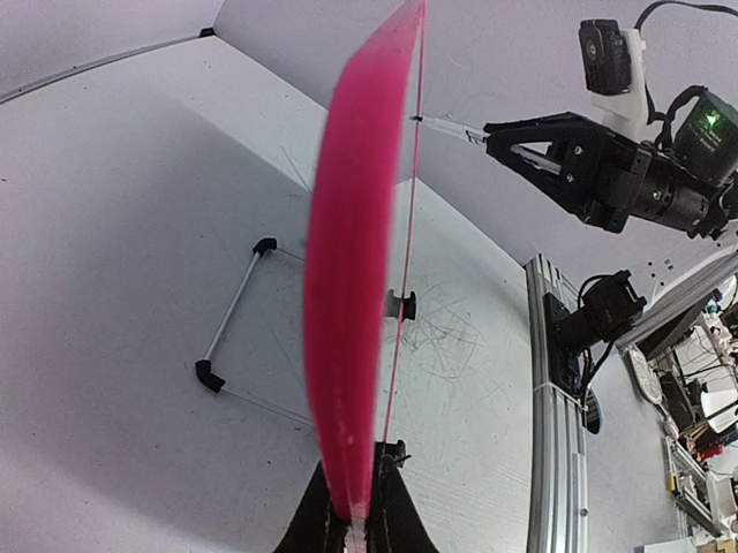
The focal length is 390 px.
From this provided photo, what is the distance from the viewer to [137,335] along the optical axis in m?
0.25

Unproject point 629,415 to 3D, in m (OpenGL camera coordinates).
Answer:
(0.526, -0.284, -0.604)

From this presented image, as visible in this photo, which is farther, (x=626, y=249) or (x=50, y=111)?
(x=626, y=249)

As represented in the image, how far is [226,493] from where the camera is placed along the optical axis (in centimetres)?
22.1

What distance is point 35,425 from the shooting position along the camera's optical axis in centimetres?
17.2

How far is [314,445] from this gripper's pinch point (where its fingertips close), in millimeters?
206

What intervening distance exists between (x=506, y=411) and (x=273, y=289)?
303mm

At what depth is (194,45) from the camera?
1.722 feet

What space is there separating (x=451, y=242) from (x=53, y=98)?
0.56m

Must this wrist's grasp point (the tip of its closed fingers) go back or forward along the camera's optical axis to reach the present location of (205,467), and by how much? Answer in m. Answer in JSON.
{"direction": "forward", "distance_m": 0.131}

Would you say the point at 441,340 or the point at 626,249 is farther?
the point at 626,249

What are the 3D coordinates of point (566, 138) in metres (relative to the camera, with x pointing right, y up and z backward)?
(0.140, 0.088, -0.231)

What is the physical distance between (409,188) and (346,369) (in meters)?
0.58

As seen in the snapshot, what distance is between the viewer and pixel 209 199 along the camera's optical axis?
36.4 centimetres

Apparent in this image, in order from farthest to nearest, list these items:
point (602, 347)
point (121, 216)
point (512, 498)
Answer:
1. point (602, 347)
2. point (512, 498)
3. point (121, 216)

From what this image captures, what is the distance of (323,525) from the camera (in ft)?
0.21

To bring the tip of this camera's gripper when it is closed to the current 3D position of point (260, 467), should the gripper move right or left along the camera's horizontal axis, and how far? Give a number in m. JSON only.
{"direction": "left", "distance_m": 0.070}

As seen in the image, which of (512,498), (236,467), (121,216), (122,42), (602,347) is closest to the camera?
(236,467)

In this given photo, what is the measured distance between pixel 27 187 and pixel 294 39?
49.8 cm

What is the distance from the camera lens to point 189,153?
38.6 centimetres

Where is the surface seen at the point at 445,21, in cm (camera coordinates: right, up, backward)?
(13.3, 38.1, -51.1)

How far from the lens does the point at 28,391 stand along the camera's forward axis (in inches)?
7.10

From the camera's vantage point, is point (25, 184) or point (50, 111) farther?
point (50, 111)

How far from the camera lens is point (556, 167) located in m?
0.25

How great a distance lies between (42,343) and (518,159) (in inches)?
13.91

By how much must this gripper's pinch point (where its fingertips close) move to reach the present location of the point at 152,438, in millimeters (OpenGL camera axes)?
(-135, -59, -122)

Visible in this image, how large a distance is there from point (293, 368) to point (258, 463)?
0.09m
